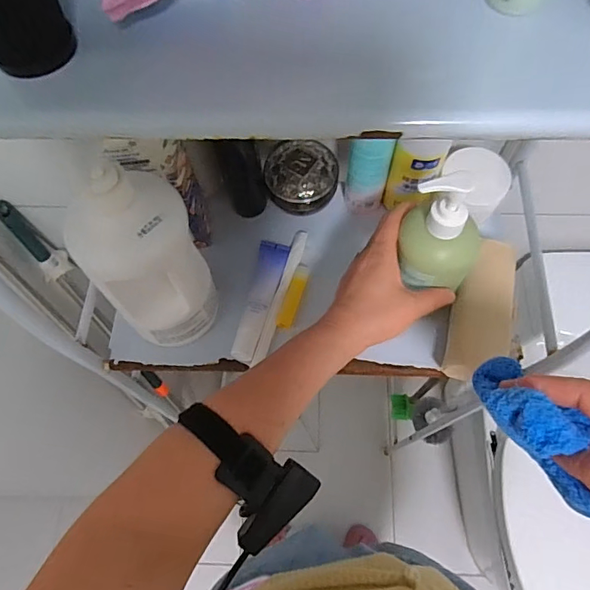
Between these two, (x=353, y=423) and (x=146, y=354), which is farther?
(x=353, y=423)

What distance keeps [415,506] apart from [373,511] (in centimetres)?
11.3

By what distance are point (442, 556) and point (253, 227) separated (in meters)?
1.07

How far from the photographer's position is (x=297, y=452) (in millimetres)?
1285

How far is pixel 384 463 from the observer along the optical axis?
4.186 ft

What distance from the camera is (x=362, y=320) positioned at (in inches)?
14.90

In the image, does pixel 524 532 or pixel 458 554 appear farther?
pixel 458 554

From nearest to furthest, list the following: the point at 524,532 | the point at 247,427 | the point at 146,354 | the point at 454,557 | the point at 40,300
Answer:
the point at 247,427 → the point at 146,354 → the point at 40,300 → the point at 524,532 → the point at 454,557

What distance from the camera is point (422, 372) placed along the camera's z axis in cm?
47.7

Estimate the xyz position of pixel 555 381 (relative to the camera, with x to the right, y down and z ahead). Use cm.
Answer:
(14.9, 4.9, 26.7)

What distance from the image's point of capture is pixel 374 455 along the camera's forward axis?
4.216 ft

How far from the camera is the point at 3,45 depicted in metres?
0.21

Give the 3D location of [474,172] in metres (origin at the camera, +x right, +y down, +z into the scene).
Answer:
(0.192, -0.131, 0.500)

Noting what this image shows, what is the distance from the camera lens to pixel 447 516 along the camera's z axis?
48.23 inches

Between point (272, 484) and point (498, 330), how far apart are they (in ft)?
0.86

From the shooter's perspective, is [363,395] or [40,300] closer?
[40,300]

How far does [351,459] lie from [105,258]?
1.10m

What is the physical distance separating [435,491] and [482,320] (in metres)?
0.95

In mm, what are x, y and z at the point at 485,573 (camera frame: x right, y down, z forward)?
(474, 691, 1161)

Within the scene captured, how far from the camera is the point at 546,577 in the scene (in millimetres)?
788

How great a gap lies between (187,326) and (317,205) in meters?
0.20

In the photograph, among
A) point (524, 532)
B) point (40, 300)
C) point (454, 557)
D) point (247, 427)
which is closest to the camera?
point (247, 427)

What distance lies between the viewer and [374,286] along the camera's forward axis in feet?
1.27
